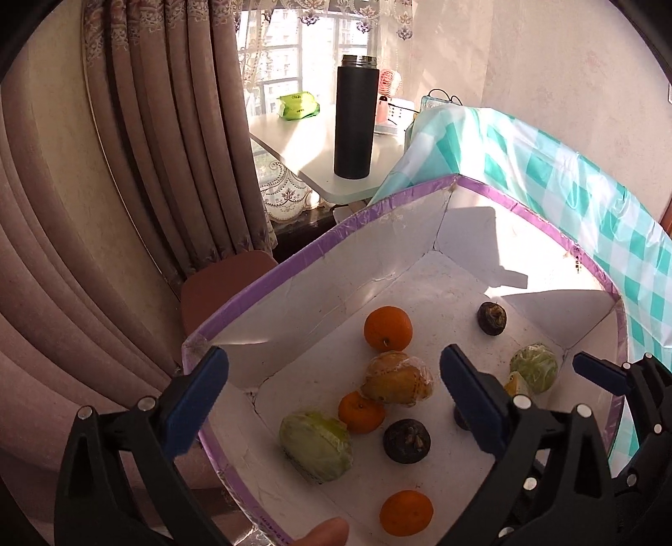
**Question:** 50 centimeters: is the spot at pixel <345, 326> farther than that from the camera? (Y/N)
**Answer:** N

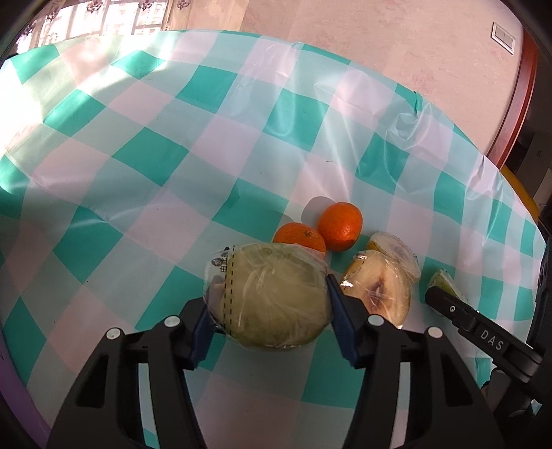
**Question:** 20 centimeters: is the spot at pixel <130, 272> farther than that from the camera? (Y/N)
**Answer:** N

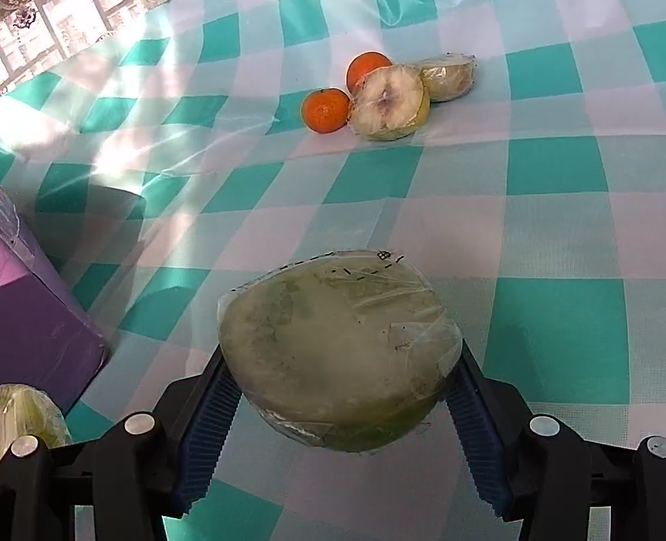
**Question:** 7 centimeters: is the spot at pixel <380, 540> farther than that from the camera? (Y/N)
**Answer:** Y

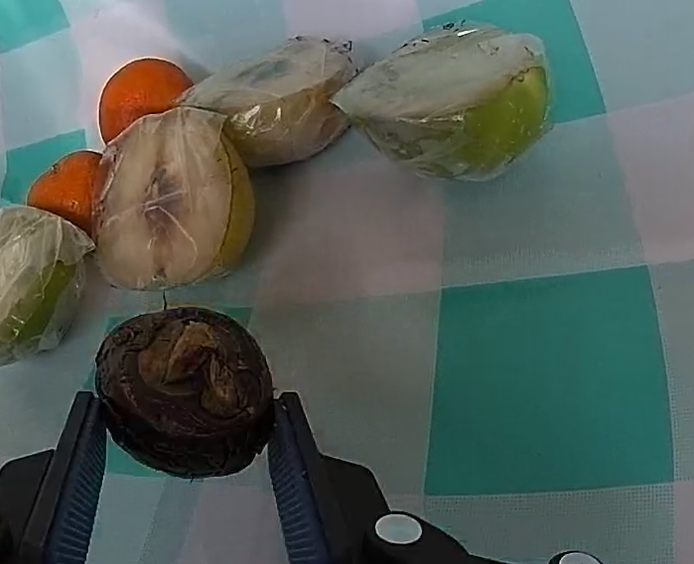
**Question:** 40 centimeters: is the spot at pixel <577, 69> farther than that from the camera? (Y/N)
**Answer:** N

